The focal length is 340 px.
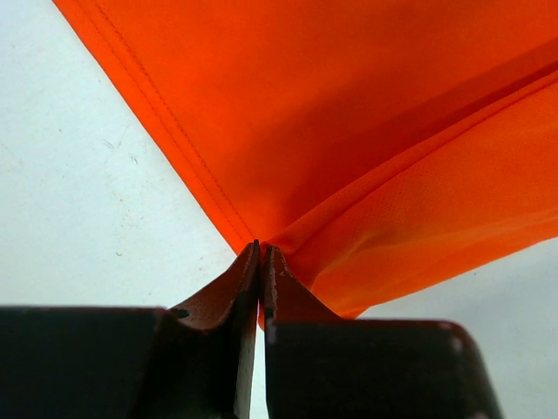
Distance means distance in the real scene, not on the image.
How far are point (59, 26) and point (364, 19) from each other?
0.14 meters

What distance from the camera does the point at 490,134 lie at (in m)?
0.15

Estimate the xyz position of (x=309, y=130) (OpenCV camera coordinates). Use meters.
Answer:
(0.015, -0.039, 0.165)

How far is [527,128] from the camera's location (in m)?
0.14

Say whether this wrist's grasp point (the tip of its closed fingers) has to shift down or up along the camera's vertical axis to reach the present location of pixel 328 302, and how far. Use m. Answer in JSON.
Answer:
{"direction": "down", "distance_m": 0.031}

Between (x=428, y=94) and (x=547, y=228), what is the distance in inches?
3.68

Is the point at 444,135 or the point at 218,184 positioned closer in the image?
the point at 444,135

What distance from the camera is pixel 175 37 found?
6.16 inches

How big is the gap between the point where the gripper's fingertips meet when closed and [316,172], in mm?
50

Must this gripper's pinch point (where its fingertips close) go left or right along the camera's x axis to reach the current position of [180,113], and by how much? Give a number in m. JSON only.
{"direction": "left", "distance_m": 0.043}

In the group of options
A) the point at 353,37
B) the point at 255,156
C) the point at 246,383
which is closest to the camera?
the point at 246,383

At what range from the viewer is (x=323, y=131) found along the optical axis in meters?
0.16

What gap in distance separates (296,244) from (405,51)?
0.10m

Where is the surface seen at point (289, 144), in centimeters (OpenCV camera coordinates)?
(0.6, -3.3, 17.0)

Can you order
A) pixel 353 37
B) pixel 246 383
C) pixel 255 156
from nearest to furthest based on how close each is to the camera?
pixel 246 383 < pixel 353 37 < pixel 255 156

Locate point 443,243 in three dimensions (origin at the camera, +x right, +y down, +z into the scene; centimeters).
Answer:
(8.2, 1.6, 16.8)

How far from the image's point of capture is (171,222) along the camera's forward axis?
0.659ft

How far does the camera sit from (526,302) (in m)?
0.20

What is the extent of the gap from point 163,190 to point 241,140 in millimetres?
55

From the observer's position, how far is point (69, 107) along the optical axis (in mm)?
177

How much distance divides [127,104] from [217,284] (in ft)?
0.40

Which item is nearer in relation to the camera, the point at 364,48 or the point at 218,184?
the point at 364,48

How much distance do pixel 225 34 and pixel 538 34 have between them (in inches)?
5.16

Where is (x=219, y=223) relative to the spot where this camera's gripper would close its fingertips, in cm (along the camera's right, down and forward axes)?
(-2.8, -1.1, 4.8)

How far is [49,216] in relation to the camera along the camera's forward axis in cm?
20.8

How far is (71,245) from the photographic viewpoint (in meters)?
0.21

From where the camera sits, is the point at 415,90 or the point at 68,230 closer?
the point at 415,90
